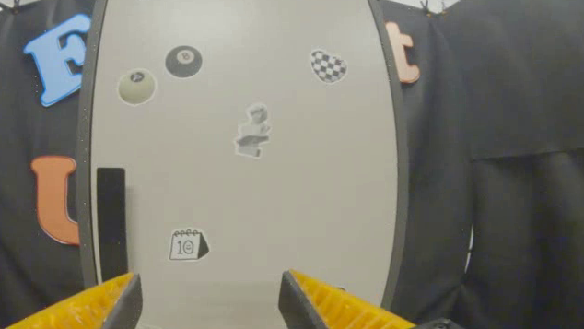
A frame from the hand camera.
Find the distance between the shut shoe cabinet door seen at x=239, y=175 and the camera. 30.2 centimeters.
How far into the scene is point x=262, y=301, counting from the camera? 30.5 centimeters.
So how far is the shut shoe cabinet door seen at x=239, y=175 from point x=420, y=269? 95.6 centimeters.
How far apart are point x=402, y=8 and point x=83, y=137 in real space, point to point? 123.9 centimeters.
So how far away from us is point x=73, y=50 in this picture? 74.6 centimeters.
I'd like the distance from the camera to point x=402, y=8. 102.0 centimeters.
